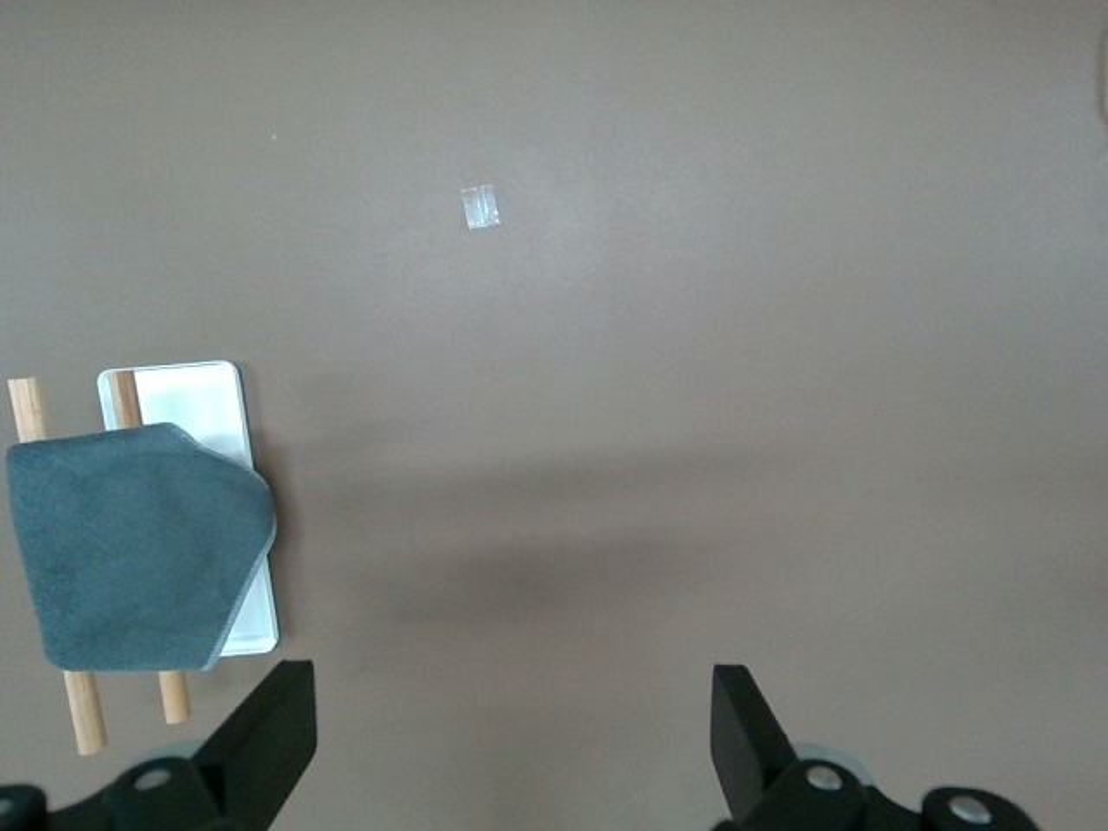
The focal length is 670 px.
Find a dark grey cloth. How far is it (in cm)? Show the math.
Location: (144, 532)
Endpoints: (131, 430), (164, 668)
Span in the image = sqrt((164 - 131)^2 + (668 - 430)^2) = 240 px
Physical span: about 15.6 cm
Depth = focal length * physical span / span in the image = 670 * 15.6 / 240 = 43.5 cm
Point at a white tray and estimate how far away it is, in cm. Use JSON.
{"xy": [194, 397], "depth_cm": 52.5}
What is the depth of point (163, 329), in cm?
52.1
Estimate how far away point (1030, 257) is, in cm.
53.0
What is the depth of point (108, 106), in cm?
49.7
